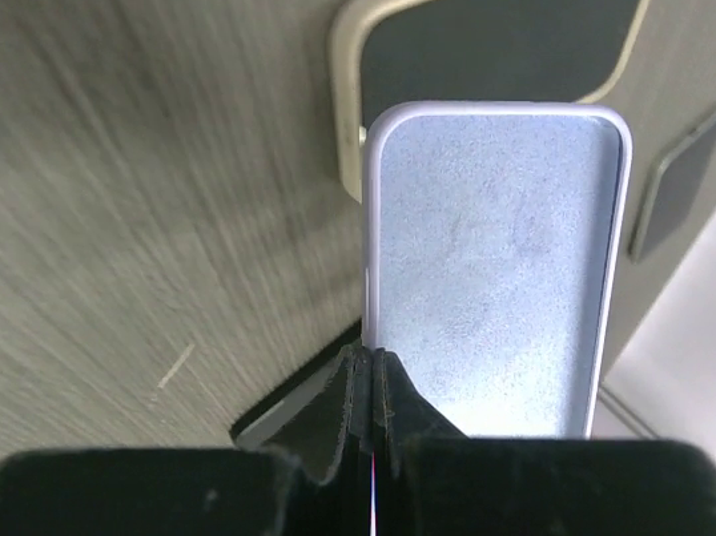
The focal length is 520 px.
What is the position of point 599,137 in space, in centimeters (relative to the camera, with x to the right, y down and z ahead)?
(6.6, -3.6, 14.1)

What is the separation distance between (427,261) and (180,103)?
78mm

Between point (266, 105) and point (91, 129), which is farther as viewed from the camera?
point (266, 105)

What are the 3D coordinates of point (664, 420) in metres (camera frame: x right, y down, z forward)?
(0.568, 0.283, 0.925)

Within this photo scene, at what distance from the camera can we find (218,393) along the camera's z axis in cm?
23.5

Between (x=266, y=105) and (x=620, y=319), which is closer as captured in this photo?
(x=266, y=105)

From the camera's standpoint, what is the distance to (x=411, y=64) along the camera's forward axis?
0.16 m

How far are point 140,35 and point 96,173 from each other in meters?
0.04

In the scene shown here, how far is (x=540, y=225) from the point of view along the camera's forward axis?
147mm

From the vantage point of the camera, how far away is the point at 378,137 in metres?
0.13

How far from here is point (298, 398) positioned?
0.870ft

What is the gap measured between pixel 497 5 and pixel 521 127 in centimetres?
5.5

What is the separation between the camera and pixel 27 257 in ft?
0.47

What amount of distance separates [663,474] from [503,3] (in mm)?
170

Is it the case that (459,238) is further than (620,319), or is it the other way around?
(620,319)

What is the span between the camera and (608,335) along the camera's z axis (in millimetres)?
709

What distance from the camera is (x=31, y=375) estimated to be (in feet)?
0.55

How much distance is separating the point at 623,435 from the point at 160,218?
104.7 cm

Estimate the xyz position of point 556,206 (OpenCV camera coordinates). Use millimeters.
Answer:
(56, -17, 146)

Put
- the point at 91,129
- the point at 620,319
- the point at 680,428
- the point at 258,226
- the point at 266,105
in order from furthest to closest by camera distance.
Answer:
the point at 680,428 > the point at 620,319 > the point at 258,226 > the point at 266,105 > the point at 91,129

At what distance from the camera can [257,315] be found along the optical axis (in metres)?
0.22

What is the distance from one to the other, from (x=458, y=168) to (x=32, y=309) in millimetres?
127

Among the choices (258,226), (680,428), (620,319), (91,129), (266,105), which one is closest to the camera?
(91,129)
